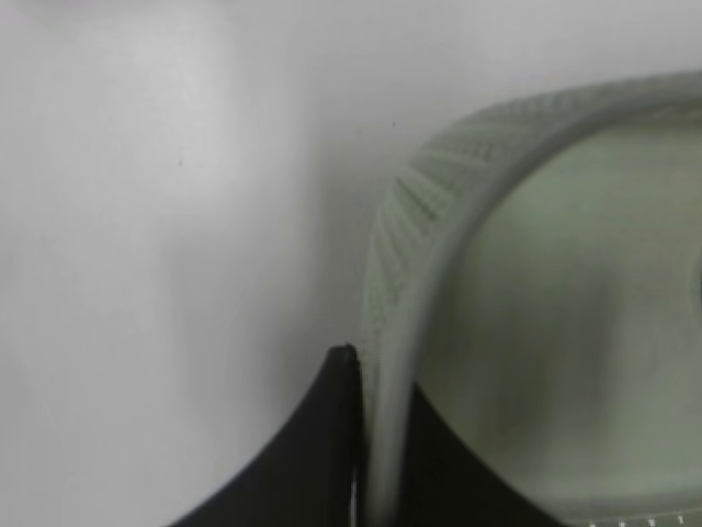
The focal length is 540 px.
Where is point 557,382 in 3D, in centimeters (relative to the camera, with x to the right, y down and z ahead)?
(7.1, 4.7, 18.8)

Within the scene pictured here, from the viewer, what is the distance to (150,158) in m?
0.187

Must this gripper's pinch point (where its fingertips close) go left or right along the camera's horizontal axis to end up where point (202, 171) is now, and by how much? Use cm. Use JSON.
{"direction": "left", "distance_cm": 5.5}

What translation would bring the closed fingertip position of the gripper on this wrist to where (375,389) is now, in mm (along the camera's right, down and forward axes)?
(2, -9, -22)

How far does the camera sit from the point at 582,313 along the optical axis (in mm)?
184

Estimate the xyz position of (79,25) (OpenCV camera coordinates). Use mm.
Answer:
(-87, -70, 174)

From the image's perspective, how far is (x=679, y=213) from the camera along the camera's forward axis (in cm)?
18.2

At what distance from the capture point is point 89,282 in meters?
0.194

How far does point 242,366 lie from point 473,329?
0.297 feet

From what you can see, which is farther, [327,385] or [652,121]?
[652,121]

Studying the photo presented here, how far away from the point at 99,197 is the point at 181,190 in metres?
0.027

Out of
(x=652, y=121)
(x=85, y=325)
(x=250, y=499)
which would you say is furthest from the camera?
(x=85, y=325)

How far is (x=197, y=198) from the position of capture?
192mm

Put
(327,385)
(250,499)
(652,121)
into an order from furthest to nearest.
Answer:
(652,121), (327,385), (250,499)

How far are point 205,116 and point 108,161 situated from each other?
0.036 metres

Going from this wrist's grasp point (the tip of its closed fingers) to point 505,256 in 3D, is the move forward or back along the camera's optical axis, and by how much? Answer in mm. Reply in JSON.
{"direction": "forward", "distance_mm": 58}

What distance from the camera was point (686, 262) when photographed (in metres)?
0.185

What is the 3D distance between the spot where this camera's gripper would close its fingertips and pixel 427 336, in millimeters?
64

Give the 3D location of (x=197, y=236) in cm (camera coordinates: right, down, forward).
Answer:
(-5.5, -0.3, 19.6)

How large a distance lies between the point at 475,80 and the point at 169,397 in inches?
6.52

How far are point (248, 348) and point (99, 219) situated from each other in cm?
7.2

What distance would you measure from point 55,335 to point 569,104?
201 mm

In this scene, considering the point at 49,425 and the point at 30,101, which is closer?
the point at 30,101

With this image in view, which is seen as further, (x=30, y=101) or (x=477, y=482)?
(x=30, y=101)

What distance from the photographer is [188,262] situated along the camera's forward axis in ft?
0.649

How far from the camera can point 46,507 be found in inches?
8.43

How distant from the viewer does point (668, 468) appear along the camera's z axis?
7.90 inches
